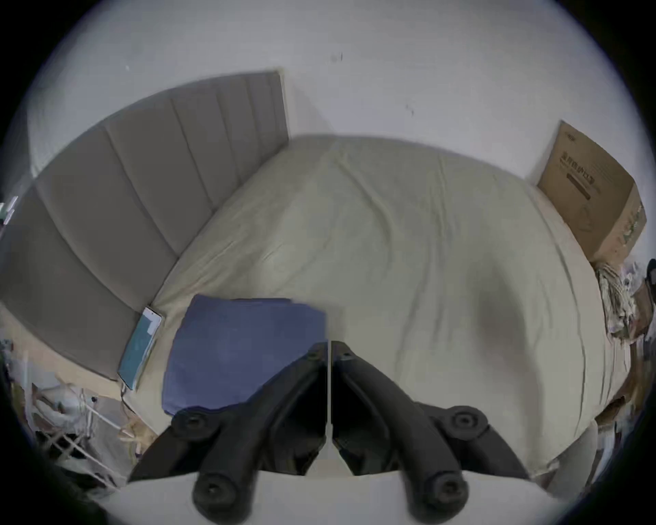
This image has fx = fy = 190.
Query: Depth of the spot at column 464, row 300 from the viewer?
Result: 0.277 m or so.
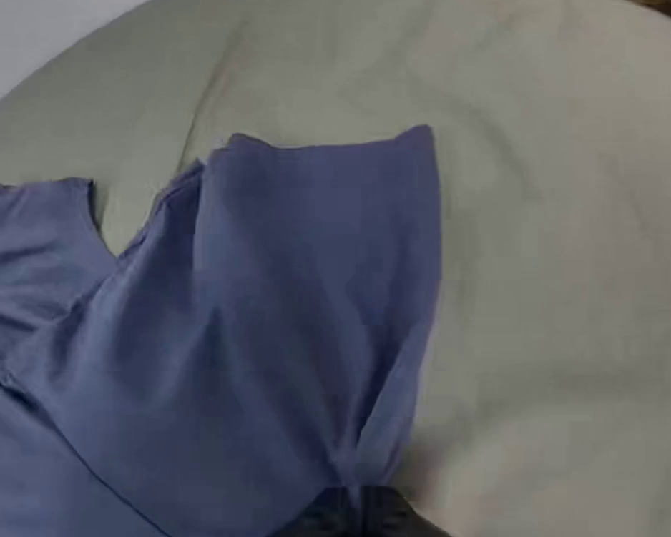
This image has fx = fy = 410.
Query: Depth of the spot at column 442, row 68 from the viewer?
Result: 0.223 m or so.
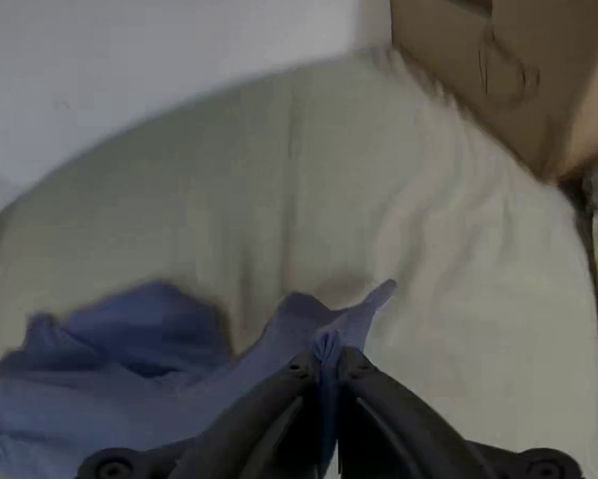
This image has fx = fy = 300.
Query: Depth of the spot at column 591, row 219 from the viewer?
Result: 0.266 m or so.
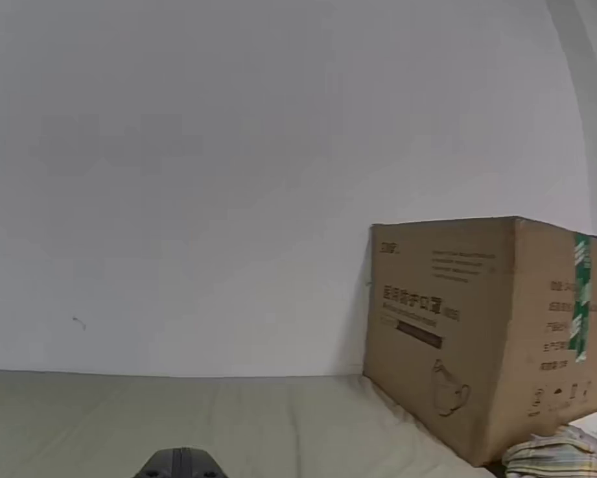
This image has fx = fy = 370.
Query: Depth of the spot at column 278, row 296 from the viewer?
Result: 1.126 m or so.
